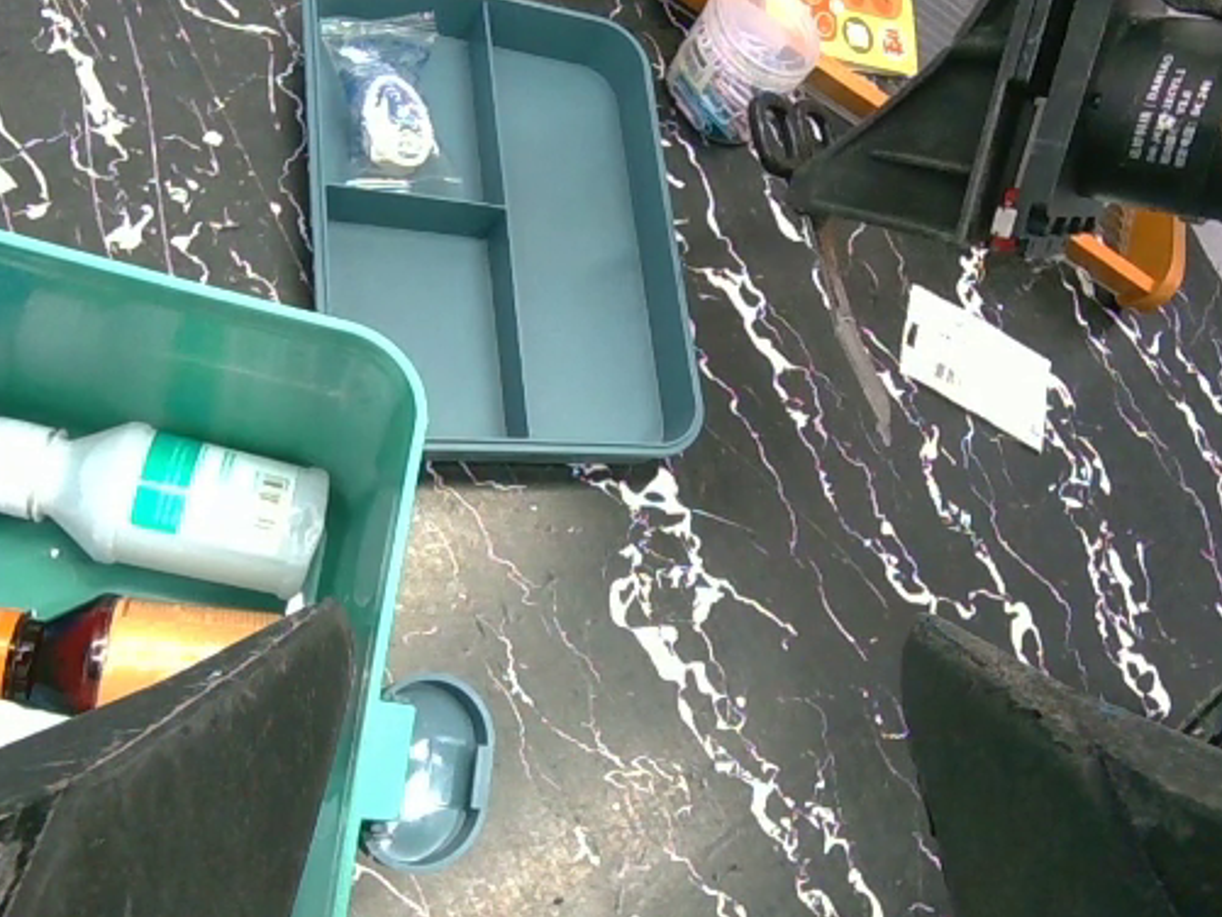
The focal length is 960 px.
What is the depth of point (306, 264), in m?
0.377
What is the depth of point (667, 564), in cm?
40.9
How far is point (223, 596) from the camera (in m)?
0.320
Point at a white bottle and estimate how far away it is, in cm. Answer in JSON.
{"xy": [147, 498], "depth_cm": 28.7}
